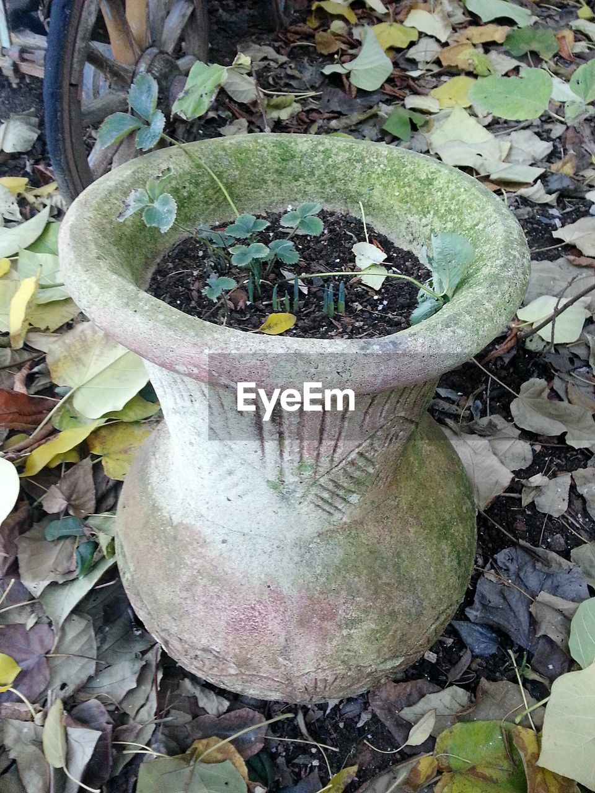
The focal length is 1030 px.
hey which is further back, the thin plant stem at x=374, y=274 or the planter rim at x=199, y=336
The thin plant stem.

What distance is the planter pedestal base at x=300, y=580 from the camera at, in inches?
33.7 inches.

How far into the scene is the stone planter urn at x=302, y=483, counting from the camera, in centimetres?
82.5 centimetres.

